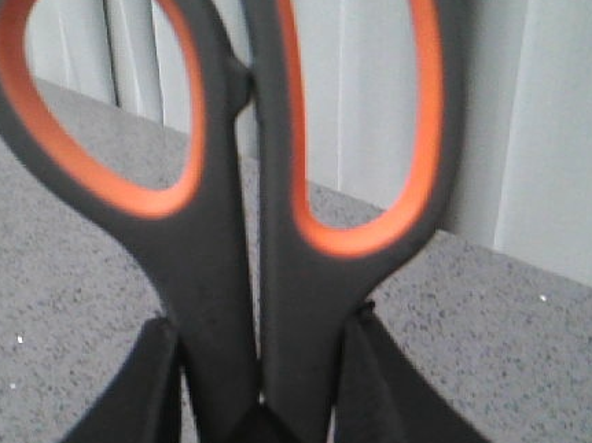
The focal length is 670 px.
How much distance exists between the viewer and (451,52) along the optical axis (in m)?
0.103

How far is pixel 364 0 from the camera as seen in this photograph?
41.0cm

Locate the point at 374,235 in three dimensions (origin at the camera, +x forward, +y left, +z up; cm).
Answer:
(10.8, -1.2, -0.2)

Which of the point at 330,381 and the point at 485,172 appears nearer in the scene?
the point at 330,381

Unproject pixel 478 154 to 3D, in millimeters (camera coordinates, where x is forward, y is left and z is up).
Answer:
(420, -112, 42)

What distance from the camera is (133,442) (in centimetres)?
7.7

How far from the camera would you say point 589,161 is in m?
0.364

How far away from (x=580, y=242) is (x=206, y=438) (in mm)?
325

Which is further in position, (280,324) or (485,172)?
(485,172)

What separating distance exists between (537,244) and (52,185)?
35.1cm

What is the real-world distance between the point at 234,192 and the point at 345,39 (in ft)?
1.154

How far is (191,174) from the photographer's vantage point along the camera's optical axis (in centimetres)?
10.3

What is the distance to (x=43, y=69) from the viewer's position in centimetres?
71.8

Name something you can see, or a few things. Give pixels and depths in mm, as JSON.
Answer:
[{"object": "scissors", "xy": [230, 214], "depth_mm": 104}]

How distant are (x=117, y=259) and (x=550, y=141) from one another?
0.847 ft

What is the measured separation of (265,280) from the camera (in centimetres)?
10.6

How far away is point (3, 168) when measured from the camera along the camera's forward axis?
522mm

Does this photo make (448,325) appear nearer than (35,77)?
Yes
